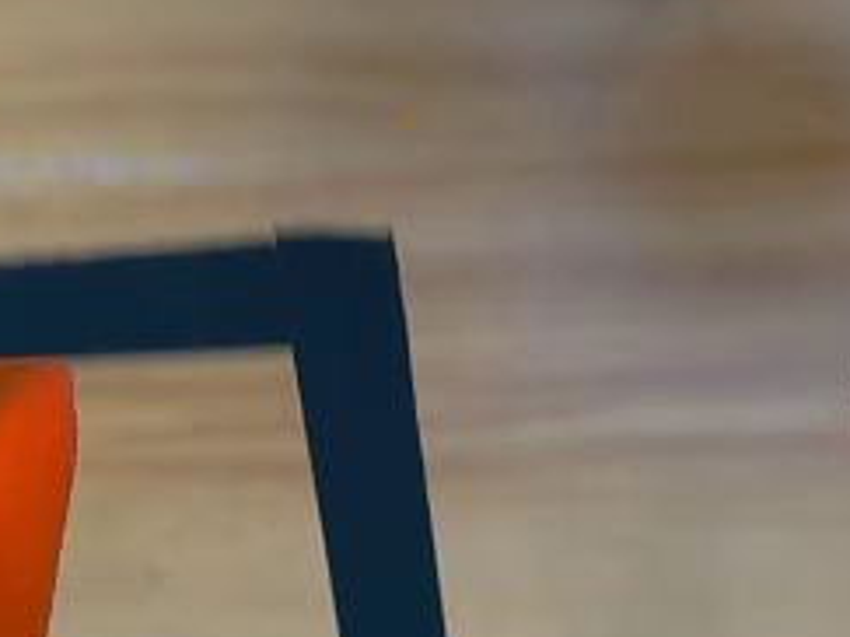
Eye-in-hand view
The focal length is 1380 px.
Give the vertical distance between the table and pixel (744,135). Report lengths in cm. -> About 0 centimetres
